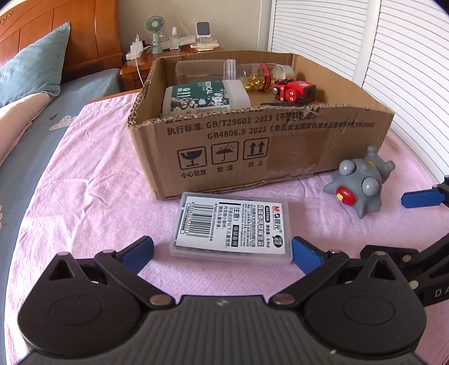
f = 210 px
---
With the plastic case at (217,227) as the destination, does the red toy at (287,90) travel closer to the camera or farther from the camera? closer
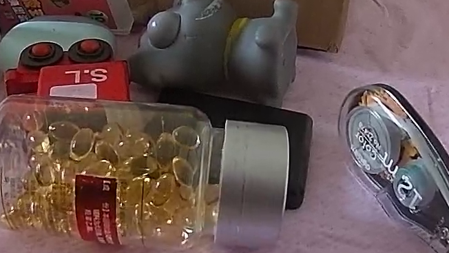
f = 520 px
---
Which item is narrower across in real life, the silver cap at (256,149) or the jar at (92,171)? the silver cap
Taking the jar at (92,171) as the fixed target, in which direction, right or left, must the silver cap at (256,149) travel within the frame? left
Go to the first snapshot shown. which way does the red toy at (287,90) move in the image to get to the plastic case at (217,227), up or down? down
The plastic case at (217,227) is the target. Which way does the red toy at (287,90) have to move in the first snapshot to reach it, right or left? left
